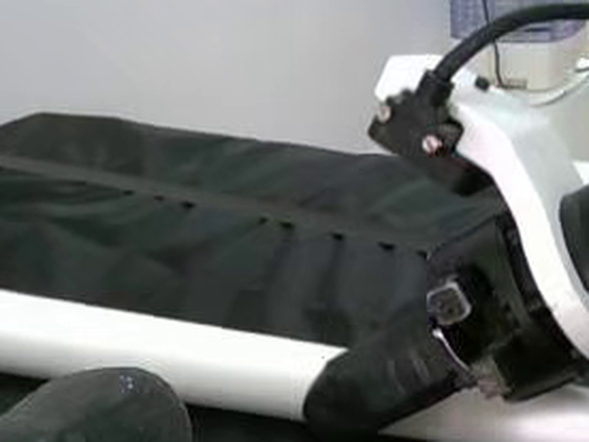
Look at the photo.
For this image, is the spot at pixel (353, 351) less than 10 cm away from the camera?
No.
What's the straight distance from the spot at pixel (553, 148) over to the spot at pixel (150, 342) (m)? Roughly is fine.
About 0.17 m.
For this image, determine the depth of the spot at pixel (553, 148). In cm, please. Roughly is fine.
About 28 cm.
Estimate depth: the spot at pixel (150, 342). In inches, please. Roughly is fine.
About 14 in.
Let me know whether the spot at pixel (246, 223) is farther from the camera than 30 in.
No.
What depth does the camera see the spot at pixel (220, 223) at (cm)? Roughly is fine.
About 52 cm.
